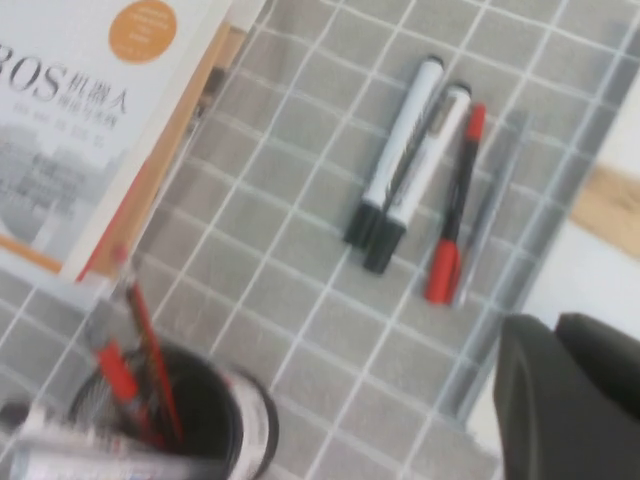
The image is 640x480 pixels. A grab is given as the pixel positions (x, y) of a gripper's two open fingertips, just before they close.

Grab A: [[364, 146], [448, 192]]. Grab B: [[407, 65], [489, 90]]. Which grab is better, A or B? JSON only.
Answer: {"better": "A", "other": "off_balance"}

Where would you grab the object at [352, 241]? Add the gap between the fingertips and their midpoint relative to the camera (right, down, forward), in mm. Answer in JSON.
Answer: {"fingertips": [[368, 150], [450, 179]], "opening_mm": 59, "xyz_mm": [65, -55, 406]}

